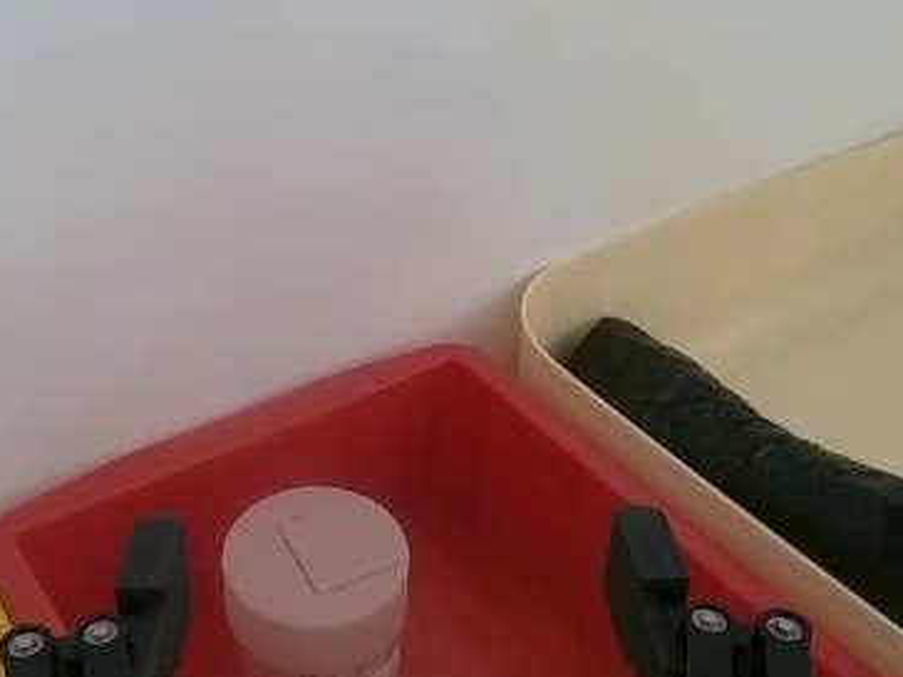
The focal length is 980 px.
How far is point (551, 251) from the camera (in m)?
0.394
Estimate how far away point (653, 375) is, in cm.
38.4
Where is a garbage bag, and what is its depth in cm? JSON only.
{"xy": [822, 499], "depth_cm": 32.8}
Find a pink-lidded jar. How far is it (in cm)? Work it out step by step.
Position in the image: (313, 556)
Edge pixels: (235, 632), (404, 608)
Span in pixels = sqrt((404 - 235)**2 + (632 - 608)**2) = 171 px
True span ~ 4.5 cm
Depth = focal length * true span / span in pixels = 980 * 4.5 / 171 = 25.8 cm
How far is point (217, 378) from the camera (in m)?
0.315
